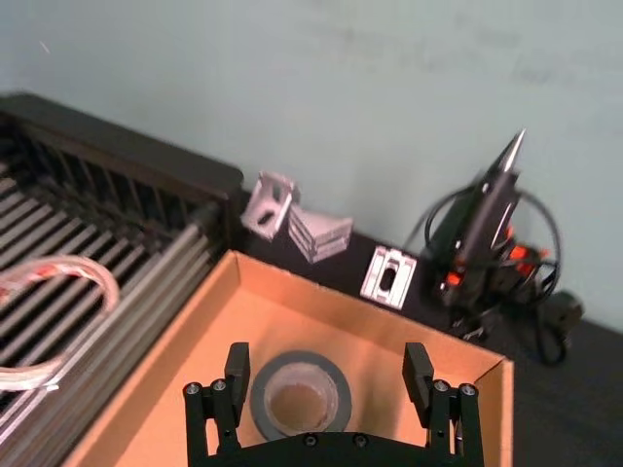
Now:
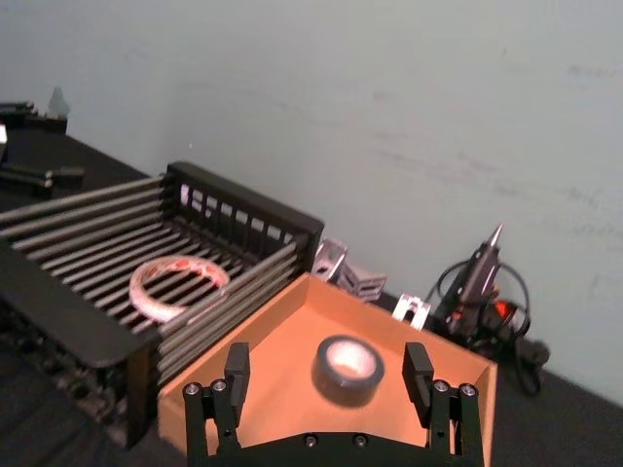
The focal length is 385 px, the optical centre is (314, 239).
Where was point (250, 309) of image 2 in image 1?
[147, 343]
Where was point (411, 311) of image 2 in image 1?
[390, 270]
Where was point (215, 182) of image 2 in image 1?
[65, 125]
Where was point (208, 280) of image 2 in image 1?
[94, 285]
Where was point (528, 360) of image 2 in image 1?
[552, 325]
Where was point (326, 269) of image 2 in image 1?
[272, 215]
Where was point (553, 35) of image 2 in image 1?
out of view
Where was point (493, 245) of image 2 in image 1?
[507, 170]
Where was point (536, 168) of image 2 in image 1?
[593, 29]
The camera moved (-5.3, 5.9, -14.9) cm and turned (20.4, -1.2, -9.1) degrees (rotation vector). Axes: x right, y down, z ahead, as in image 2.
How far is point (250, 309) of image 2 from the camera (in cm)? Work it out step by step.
Same point in image 1: (147, 343)
Lens distortion: small
With the camera's turn undone = (147, 343) rotated by (-20.4, 1.2, 9.1) degrees = (101, 476)
Disparity in y = 476 - 309 = 167 px
Pixels from centre = 476 - 239 = 237 px
Depth = (focal length × move down - pixels from centre × move ahead) / disparity = (385 × 5.9 - 237 × (-14.9)) / 167 = (2271.5 - (-3531.3)) / 167 = 5802.8 / 167 = 34.7 cm
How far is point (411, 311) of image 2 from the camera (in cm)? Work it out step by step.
Same point in image 1: (390, 270)
Lens distortion: small
With the camera's turn undone = (390, 270) rotated by (-20.4, 1.2, 9.1) degrees = (389, 433)
Disparity in y = 433 - 311 = 122 px
Pixels from centre = 433 - 239 = 194 px
Depth = (focal length × move down - pixels from centre × move ahead) / disparity = (385 × 5.9 - 194 × (-14.9)) / 122 = (2271.5 - (-2890.6)) / 122 = 5162.1 / 122 = 42.3 cm
